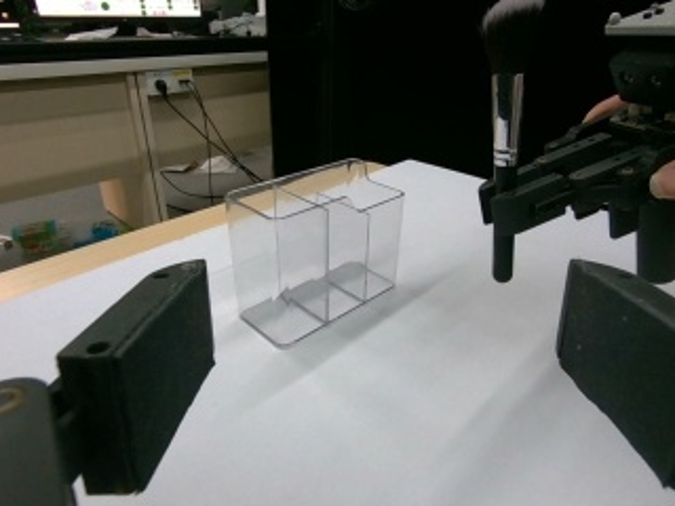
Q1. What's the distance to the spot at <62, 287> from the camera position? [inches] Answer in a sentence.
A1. Along the camera's viewing axis, the spot at <62, 287> is 15.7 inches out.

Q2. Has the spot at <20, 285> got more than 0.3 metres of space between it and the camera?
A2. yes

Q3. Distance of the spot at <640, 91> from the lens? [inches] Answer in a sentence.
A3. The estimated depth of the spot at <640, 91> from the camera is 9.7 inches.

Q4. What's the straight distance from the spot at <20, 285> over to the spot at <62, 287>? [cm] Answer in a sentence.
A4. In the real scene, the spot at <20, 285> and the spot at <62, 287> are separated by 7.1 centimetres, point to point.

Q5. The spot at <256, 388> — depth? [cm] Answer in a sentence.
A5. From where the picture was taken, the spot at <256, 388> is about 29.5 centimetres away.

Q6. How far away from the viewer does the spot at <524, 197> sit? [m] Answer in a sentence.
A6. The estimated depth of the spot at <524, 197> from the camera is 0.238 metres.

